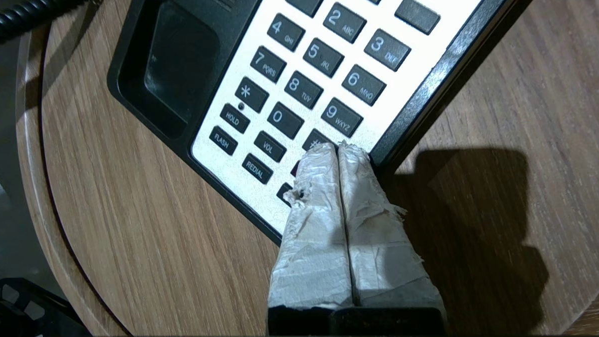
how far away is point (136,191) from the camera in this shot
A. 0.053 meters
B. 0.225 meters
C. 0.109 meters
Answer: B.
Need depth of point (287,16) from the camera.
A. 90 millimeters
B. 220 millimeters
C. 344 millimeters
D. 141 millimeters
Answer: D.
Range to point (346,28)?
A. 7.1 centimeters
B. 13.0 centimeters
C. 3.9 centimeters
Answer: B.
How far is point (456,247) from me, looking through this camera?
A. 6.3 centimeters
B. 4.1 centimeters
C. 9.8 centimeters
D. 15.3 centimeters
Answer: D.
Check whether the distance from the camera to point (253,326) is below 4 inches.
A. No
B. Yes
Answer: A.
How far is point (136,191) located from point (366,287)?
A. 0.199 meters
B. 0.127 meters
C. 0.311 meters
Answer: A.
